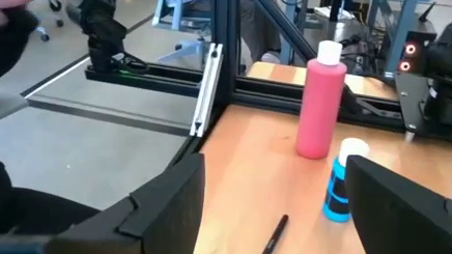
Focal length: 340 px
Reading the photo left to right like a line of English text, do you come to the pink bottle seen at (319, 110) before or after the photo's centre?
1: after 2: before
1
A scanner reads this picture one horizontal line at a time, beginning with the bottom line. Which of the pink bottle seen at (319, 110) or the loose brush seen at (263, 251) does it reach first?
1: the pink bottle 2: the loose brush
2
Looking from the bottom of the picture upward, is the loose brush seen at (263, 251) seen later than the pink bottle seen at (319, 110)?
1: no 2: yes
1
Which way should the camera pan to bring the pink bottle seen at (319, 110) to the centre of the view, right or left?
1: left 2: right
2
